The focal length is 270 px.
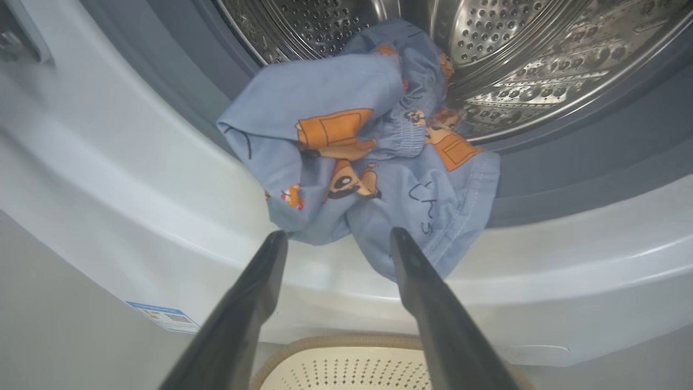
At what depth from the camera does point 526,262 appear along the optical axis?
0.191 meters

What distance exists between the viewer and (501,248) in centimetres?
18.4

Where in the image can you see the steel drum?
[514,65]

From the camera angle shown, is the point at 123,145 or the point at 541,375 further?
the point at 541,375

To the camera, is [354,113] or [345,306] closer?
[354,113]

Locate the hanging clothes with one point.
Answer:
[367,157]

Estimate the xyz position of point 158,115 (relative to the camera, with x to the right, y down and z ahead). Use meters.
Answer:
(-0.095, -0.039, 0.133)

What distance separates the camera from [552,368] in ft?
1.167

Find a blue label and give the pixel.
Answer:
[162,316]

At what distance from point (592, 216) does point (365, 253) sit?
13.8cm

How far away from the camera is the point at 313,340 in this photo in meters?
0.275

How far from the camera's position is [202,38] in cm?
13.2

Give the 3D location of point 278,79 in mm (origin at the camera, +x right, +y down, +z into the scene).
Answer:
(-31, -52, 124)

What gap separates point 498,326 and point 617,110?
0.205m

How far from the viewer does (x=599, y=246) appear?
168 millimetres

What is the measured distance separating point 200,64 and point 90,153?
94mm

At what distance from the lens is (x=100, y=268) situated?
243 mm

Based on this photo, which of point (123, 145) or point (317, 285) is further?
point (317, 285)

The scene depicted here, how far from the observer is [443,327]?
0.064m

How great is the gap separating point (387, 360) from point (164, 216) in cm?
27.1
